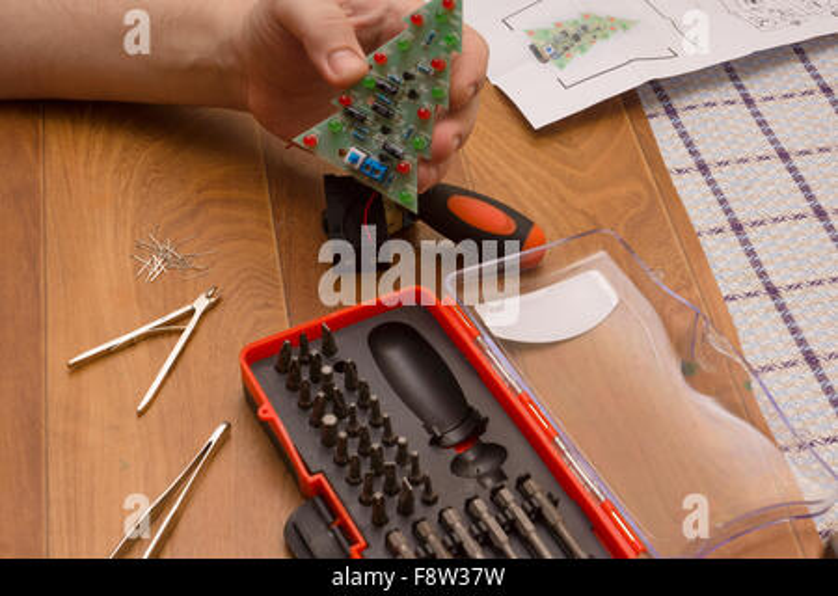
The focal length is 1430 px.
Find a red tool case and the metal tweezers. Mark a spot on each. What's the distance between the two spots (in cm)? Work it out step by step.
Red tool case: pixel (490, 380), depth: about 59.2 cm
Metal tweezers: pixel (155, 330), depth: about 60.5 cm
Gap across the image: about 14.3 cm
Depth gap = 60.5 - 59.2 = 1.3 cm
Distance = sqrt(gap across the image^2 + depth gap^2) = sqrt(14.3^2 + 1.3^2) = 14.4 cm
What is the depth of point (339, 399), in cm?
57.0
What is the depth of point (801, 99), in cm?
72.3
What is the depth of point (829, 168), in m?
0.70
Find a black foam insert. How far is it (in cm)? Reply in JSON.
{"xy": [419, 440], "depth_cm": 57.5}
